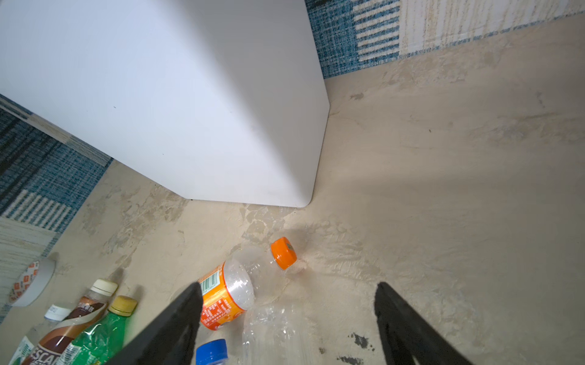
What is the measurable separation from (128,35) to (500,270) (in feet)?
1.052

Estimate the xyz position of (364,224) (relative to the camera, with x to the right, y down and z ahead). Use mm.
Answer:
(90, 49, 246)

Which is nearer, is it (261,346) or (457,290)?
(457,290)

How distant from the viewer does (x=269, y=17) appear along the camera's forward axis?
174mm

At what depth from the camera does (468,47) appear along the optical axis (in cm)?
31.1

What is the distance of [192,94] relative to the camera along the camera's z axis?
14.3cm

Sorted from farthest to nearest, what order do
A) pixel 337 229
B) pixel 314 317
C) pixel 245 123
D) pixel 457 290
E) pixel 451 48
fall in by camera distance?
pixel 451 48 → pixel 337 229 → pixel 314 317 → pixel 457 290 → pixel 245 123

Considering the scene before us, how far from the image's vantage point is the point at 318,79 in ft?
1.001

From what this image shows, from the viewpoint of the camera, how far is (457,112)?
0.269 m

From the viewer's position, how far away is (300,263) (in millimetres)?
254

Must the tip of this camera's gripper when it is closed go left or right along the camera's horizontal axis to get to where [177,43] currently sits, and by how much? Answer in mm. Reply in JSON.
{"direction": "left", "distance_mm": 60}

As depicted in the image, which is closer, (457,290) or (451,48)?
(457,290)

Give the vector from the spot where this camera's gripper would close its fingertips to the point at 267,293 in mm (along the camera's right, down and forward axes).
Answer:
(-25, 74, 148)

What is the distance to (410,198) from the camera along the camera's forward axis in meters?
0.240

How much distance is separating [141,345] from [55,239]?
2.654ft

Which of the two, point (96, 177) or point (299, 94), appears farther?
point (96, 177)

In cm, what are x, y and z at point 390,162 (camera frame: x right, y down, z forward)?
(13.3, -2.1, 27.1)

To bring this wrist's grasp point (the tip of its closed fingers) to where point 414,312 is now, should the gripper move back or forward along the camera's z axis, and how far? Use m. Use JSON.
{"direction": "back", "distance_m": 0.019}

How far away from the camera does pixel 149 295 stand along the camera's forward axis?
0.322 meters

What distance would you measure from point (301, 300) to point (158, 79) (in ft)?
0.774

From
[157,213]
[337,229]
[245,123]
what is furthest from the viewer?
[157,213]

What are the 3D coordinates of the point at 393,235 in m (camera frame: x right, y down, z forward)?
(0.115, 0.057, 0.228)

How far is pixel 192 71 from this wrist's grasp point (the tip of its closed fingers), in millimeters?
131

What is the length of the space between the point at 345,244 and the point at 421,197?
0.100 m

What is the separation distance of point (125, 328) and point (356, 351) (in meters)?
0.331

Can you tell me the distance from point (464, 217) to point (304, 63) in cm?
23.7

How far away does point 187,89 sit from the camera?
14.0cm
